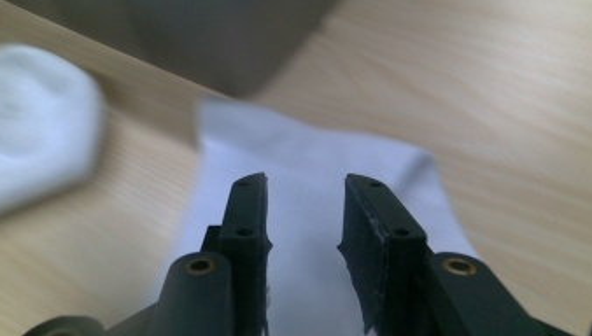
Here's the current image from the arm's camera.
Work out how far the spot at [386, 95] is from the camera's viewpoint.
177mm
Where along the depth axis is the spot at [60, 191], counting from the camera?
148mm
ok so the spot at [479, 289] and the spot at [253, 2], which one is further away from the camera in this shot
The spot at [253, 2]
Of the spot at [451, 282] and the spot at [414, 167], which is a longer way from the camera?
The spot at [414, 167]
